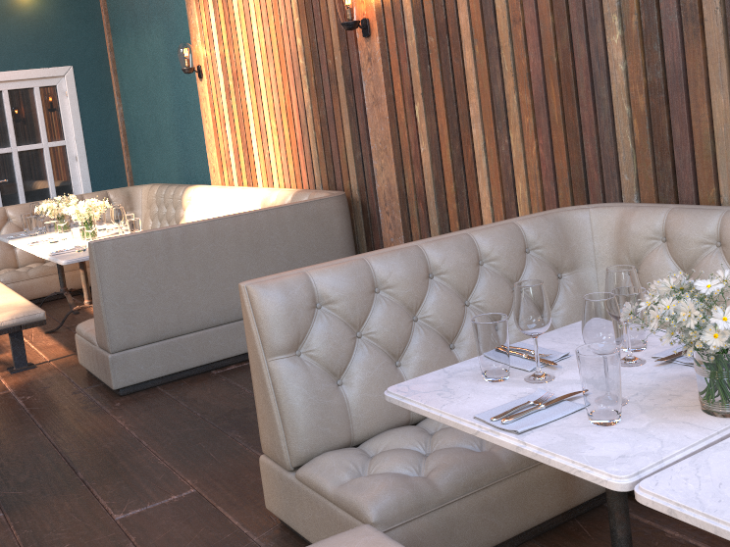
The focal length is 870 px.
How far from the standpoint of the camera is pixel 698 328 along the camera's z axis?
1768 mm

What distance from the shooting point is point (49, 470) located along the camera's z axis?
3887 mm

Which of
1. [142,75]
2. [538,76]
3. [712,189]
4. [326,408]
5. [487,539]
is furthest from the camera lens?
[142,75]

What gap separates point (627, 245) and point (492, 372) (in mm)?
1466

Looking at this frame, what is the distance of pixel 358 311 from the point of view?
3024 millimetres

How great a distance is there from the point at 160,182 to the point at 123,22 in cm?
181

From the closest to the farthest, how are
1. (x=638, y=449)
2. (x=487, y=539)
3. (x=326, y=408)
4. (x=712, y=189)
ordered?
(x=638, y=449) < (x=487, y=539) < (x=326, y=408) < (x=712, y=189)

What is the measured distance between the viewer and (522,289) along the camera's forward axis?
6.98ft

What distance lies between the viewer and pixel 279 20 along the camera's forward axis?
5.98 meters

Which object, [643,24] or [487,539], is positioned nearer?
[487,539]

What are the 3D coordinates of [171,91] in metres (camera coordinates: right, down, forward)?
(-1.88, -1.76, 8.27)

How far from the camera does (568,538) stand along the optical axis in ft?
9.12

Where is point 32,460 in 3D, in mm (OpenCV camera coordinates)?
(-1495, 834, 4026)

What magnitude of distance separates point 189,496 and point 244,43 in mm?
4058

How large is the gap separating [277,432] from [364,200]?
280 centimetres

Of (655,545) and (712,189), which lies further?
(712,189)

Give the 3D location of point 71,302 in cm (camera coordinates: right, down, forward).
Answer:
(-242, 23, 723)

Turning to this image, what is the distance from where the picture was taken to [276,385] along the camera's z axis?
2.87m

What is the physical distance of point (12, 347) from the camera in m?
5.57

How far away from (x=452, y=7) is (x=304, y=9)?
1.60 meters

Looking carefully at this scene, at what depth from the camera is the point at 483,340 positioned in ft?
7.18

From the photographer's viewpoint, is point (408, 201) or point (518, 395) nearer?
point (518, 395)

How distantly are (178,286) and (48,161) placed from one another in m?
5.36
